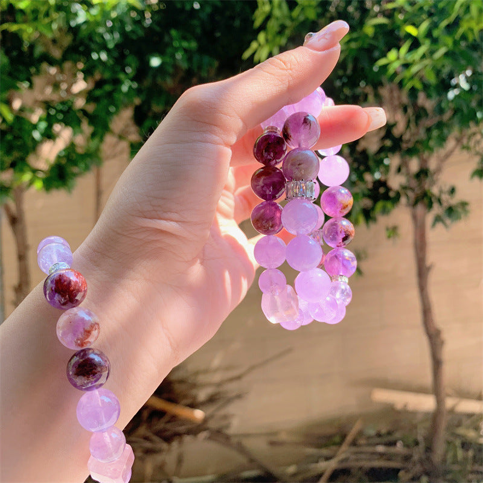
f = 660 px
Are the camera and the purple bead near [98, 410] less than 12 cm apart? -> nope
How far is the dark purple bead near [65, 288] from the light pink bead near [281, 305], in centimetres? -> 6.8 cm
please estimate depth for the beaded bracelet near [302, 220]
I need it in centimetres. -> 20.2 cm
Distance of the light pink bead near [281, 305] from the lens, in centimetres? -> 21.4 cm
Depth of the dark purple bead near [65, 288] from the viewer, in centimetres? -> 18.7 cm
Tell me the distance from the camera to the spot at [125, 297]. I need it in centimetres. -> 20.5 cm
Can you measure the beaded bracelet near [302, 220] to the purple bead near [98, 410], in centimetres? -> 8.1 cm
